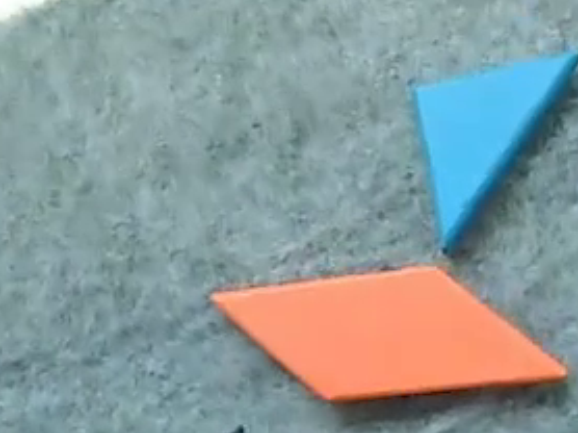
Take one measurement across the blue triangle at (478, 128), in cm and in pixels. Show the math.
Physical span ≈ 2.6 cm
Endpoints: (419, 86), (517, 156)
Span in the image = √((517 - 419)² + (156 - 86)²) = 120 px
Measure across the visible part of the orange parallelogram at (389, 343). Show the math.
Physical span ≈ 2.7 cm
Endpoints: (383, 271), (395, 396)
Span in the image = √((395 - 383)² + (396 - 271)²) = 126 px
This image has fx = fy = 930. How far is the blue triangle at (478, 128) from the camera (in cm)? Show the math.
Distance from the camera = focal length × physical span / span in the image = 930 × 2.6 / 120 = 20.1 cm
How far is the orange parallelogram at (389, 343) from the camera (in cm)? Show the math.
Distance from the camera = focal length × physical span / span in the image = 930 × 2.7 / 126 = 19.9 cm
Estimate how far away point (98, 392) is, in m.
0.224
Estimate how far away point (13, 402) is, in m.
0.230
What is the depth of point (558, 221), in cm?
20.0
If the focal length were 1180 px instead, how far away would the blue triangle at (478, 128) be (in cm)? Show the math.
Distance from the camera = focal length × physical span / span in the image = 1180 × 2.6 / 120 = 25.6 cm
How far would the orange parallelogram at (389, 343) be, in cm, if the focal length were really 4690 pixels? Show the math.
Distance from the camera = focal length × physical span / span in the image = 4690 × 2.7 / 126 = 100.5 cm
